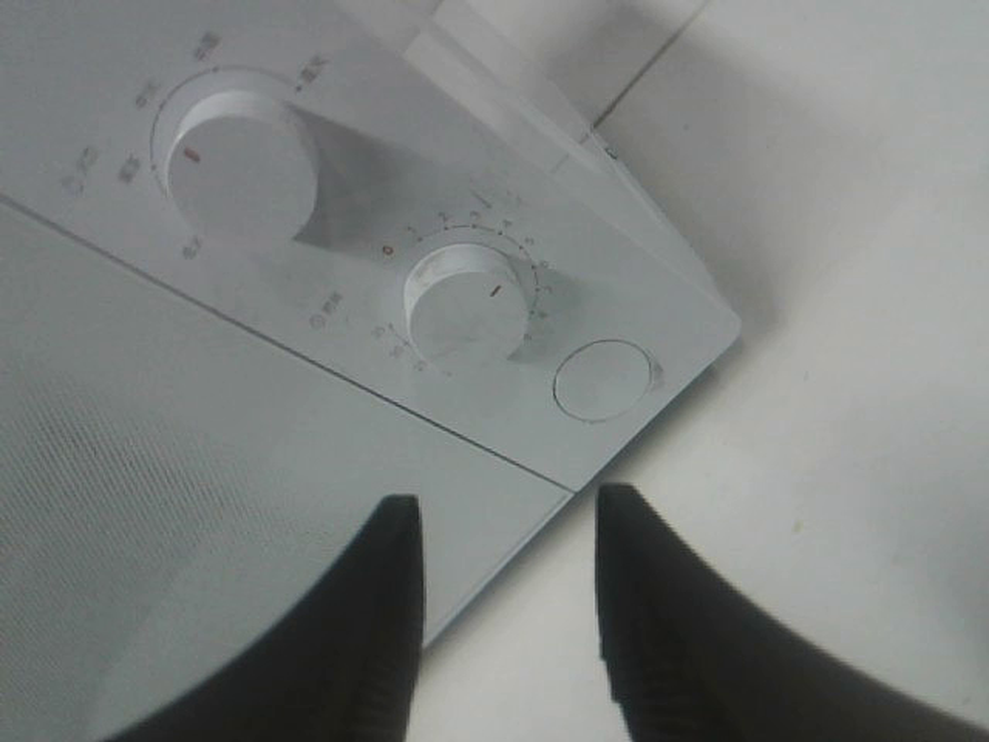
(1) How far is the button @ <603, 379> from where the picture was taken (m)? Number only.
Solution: 0.269
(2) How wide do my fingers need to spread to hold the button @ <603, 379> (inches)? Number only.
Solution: 1.3
